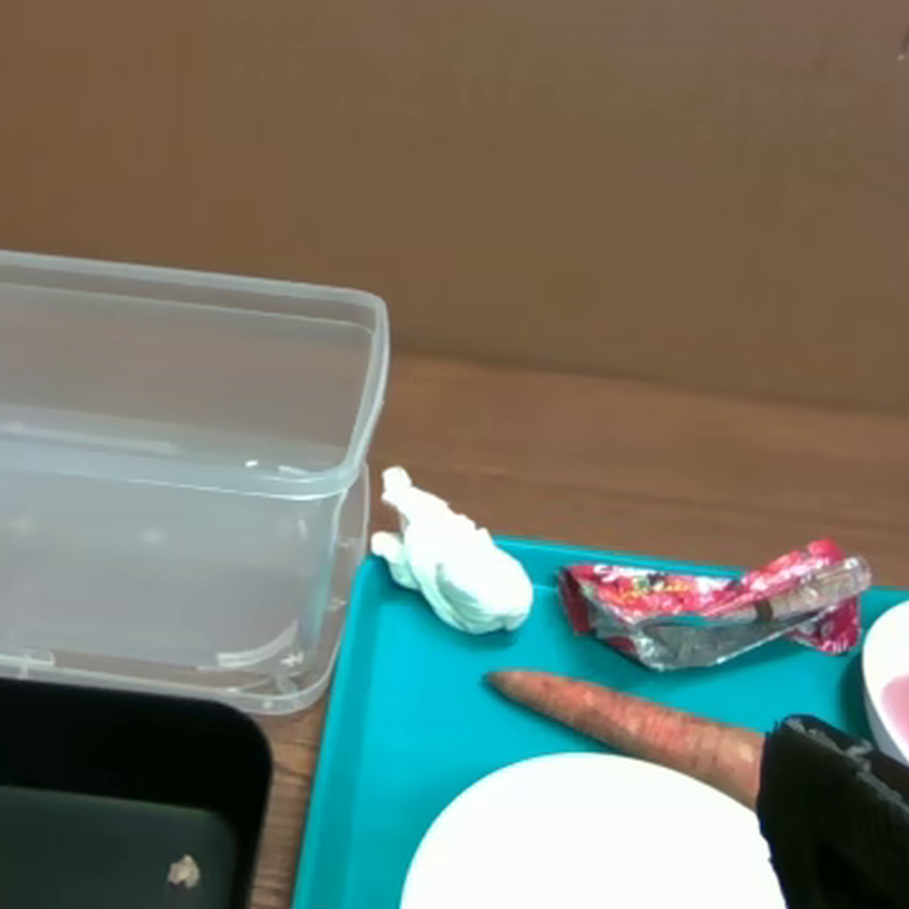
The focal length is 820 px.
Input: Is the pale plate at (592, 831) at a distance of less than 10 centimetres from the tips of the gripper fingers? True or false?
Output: false
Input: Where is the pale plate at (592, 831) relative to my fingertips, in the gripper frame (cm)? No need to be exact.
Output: Move the gripper 6 centimetres right, 13 centimetres down and 9 centimetres forward.
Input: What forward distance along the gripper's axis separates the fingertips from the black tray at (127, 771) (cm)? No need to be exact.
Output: Approx. 12 centimetres.
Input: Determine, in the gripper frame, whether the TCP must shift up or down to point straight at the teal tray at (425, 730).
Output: In the end effector's frame, the vertical direction toward the teal tray at (425, 730) is down.
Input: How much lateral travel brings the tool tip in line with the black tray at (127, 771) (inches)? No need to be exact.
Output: 3 inches left, more or less.
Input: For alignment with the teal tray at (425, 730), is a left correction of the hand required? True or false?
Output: false
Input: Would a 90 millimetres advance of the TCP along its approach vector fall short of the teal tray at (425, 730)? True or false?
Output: true
